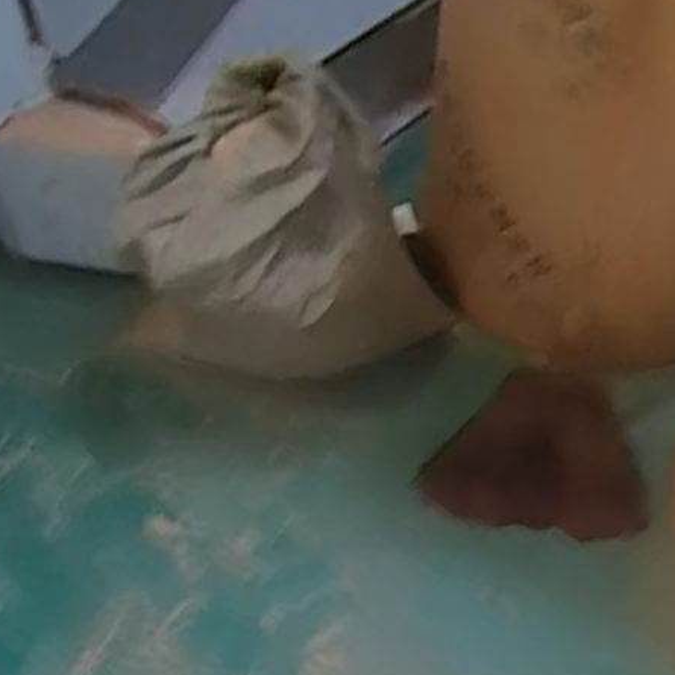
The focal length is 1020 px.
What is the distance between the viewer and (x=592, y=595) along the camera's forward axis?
152.2 cm

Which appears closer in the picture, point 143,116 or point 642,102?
point 642,102

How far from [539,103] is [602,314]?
337 millimetres

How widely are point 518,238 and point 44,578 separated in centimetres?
89.9

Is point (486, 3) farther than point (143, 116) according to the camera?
No

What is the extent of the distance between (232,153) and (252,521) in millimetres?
557

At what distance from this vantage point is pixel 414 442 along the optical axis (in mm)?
1673

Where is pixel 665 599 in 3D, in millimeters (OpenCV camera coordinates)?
(480, 385, 1491)

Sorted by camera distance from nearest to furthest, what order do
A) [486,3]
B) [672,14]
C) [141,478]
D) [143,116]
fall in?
[672,14] → [486,3] → [141,478] → [143,116]

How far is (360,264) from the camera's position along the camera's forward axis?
5.259 feet

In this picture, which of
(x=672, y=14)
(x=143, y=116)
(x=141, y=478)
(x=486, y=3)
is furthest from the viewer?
(x=143, y=116)

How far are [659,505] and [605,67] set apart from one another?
2.213 feet

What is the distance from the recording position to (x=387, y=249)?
1.667 meters

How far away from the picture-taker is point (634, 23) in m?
1.287

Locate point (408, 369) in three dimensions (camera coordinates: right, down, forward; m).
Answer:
(0.120, 0.054, 1.721)

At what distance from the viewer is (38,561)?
1.494 metres

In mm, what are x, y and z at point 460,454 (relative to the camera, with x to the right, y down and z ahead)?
(196, 186, 1625)

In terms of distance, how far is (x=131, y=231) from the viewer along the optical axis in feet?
4.825

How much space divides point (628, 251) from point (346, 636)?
709mm

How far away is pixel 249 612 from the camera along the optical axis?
1.495m

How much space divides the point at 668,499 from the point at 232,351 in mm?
709

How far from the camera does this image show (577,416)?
1600mm
